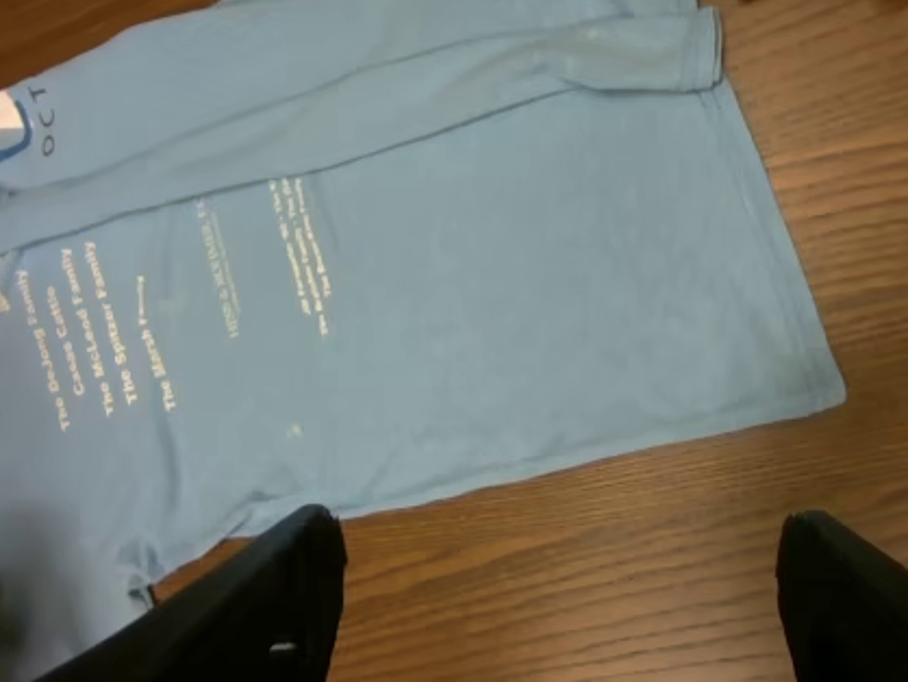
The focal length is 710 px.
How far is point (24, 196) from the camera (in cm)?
47.4
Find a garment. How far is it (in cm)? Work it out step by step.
Location: (344, 255)
Edges: (219, 3), (366, 512)
Apparent span = sqrt((366 - 219)**2 + (512 - 3)**2) = 530 px
True span ~ 32.1 cm
Depth = focal length * true span / apparent span = 710 * 32.1 / 530 = 43.0 cm
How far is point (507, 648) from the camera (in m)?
0.381
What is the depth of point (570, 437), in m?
0.371
